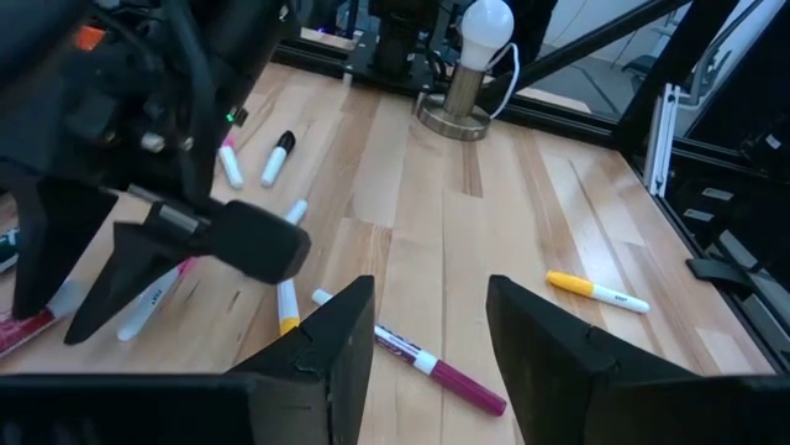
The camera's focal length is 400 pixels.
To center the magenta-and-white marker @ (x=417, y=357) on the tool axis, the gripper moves 0.002 m to the right and 0.101 m down.
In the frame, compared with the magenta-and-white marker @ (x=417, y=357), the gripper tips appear higher.
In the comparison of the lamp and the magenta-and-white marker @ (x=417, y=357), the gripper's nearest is the magenta-and-white marker.
